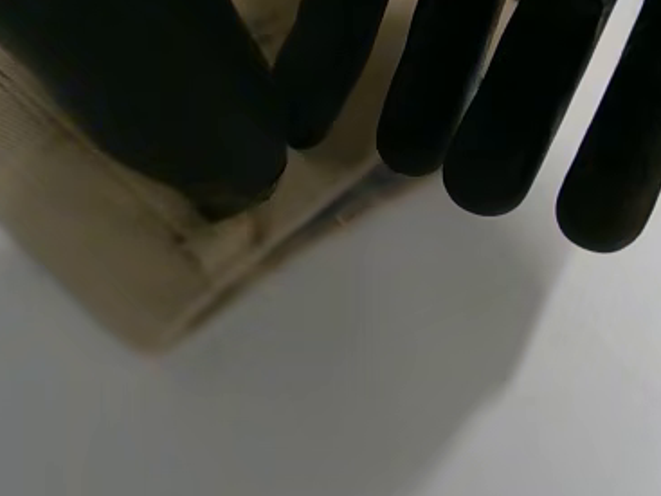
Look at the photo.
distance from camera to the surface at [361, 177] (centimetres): 15.4
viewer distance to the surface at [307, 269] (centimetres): 13.8
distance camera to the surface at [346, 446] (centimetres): 12.1
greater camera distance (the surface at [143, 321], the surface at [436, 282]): surface at [436, 282]
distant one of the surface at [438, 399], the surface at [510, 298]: surface at [510, 298]
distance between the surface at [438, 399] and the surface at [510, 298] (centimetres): 3.7
